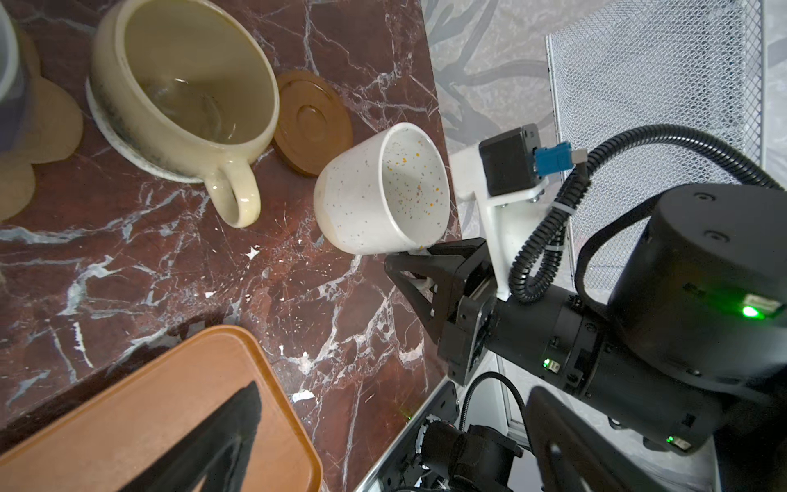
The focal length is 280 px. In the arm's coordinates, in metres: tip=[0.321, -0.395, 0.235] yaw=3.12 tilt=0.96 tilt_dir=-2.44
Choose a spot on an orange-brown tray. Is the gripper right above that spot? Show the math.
Orange-brown tray: pixel (99, 446)
Spot straight below the gripper: (210, 329)
Error right in the image ≈ -0.059 m
Error up in the image ≈ -0.069 m
Image right, in the arm's axes = (cos(yaw), sin(yaw)) = (cos(3.12), sin(3.12)) = (-1.000, 0.022)
Image up, in the arm's axes = (-sin(yaw), cos(yaw)) = (-0.022, -1.000)
Move = error right · image right + error up · image up = -0.059 · (-1.000, 0.022) + (-0.069) · (-0.022, -1.000) = (0.061, 0.068) m
New position = tip + move = (0.321, -0.395) + (0.061, 0.068) = (0.382, -0.327) m
Length of the move = √(0.061² + 0.068²) = 0.091 m
Lined up (within 0.02 m)? 0.091 ≥ 0.02, so no
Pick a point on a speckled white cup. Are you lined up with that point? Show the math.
Speckled white cup: pixel (381, 190)
Spot straight below the gripper: (210, 329)
Error right in the image ≈ 0.054 m
Error up in the image ≈ 0.093 m
Image right, in the arm's axes = (cos(yaw), sin(yaw)) = (cos(3.12), sin(3.12)) = (-1.000, 0.022)
Image up, in the arm's axes = (-sin(yaw), cos(yaw)) = (-0.022, -1.000)
Move = error right · image right + error up · image up = 0.054 · (-1.000, 0.022) + 0.093 · (-0.022, -1.000) = (-0.056, -0.092) m
New position = tip + move = (0.321, -0.395) + (-0.056, -0.092) = (0.265, -0.487) m
Length of the move = √((-0.056)² + (-0.092)²) = 0.108 m
Lined up (within 0.02 m)? 0.108 ≥ 0.02, so no
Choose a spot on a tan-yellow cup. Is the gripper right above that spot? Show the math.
Tan-yellow cup: pixel (181, 74)
Spot straight below the gripper: (210, 329)
Error right in the image ≈ -0.034 m
Error up in the image ≈ 0.194 m
Image right, in the arm's axes = (cos(yaw), sin(yaw)) = (cos(3.12), sin(3.12)) = (-1.000, 0.022)
Image up, in the arm's axes = (-sin(yaw), cos(yaw)) = (-0.022, -1.000)
Move = error right · image right + error up · image up = -0.034 · (-1.000, 0.022) + 0.194 · (-0.022, -1.000) = (0.030, -0.195) m
New position = tip + move = (0.321, -0.395) + (0.030, -0.195) = (0.351, -0.590) m
Length of the move = √(0.030² + (-0.195)²) = 0.197 m
Lined up (within 0.02 m)? 0.197 ≥ 0.02, so no
